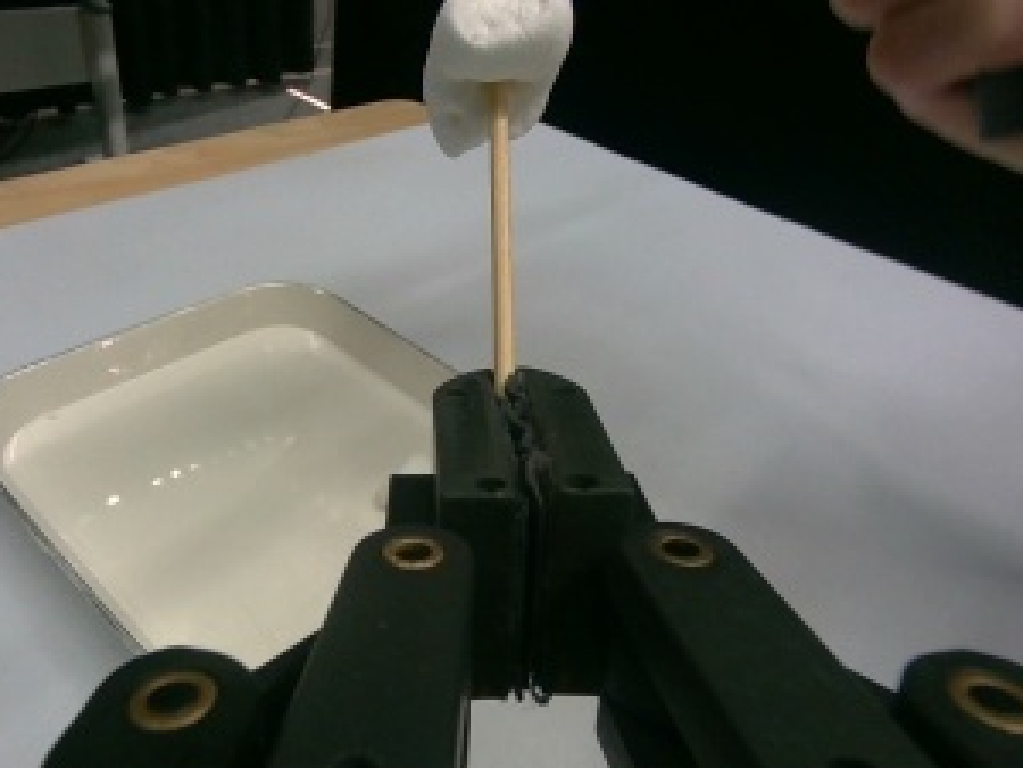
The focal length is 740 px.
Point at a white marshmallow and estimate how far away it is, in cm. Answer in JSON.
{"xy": [499, 42], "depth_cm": 15.5}
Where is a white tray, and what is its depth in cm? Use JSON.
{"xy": [196, 448], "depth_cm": 26.0}
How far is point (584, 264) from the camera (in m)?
0.408
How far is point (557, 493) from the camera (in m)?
0.081
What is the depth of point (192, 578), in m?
0.219
